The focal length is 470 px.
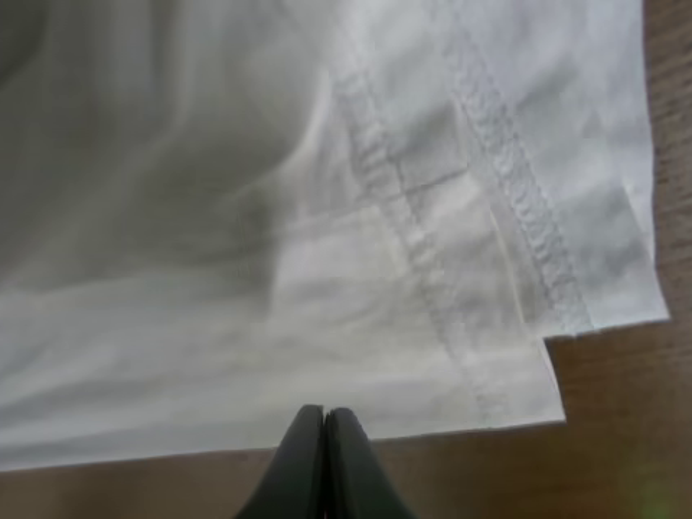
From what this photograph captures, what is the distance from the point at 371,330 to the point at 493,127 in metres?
0.062

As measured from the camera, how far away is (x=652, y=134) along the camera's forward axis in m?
0.089

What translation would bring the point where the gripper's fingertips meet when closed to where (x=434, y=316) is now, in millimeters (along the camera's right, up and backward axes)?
(27, 20, -27)

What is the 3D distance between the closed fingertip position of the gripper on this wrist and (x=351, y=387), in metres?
0.049

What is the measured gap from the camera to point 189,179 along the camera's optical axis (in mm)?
112

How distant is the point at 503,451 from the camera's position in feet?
0.481

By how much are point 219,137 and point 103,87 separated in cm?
2.9

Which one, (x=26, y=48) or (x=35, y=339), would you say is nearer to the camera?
(x=26, y=48)

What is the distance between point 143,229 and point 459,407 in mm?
103

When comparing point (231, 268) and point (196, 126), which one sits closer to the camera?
point (196, 126)

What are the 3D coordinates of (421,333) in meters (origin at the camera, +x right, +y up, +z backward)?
(0.020, -0.020, -0.126)

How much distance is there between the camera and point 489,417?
13.9 centimetres

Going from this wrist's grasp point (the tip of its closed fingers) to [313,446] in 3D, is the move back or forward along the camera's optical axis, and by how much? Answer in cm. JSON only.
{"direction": "back", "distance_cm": 2.1}

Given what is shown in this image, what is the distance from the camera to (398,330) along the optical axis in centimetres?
12.7

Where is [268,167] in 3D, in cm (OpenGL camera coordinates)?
(-1.8, 2.1, -10.7)

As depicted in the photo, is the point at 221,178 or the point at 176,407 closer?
the point at 221,178

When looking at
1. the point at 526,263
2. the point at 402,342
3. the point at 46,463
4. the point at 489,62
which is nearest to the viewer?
the point at 489,62

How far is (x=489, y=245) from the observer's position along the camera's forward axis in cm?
10.8

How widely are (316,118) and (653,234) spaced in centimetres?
7.4

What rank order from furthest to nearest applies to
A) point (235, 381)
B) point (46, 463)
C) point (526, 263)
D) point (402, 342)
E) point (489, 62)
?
point (46, 463) > point (235, 381) > point (402, 342) > point (526, 263) > point (489, 62)

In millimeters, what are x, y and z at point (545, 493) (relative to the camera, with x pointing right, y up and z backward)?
(65, -76, -155)

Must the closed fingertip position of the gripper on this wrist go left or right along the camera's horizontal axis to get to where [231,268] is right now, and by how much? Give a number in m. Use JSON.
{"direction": "left", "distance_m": 0.026}

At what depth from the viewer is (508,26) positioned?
3.27 inches

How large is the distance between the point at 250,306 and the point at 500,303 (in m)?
0.067

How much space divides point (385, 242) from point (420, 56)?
0.042 meters

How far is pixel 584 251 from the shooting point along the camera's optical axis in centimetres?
10.5

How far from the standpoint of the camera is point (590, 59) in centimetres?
8.4
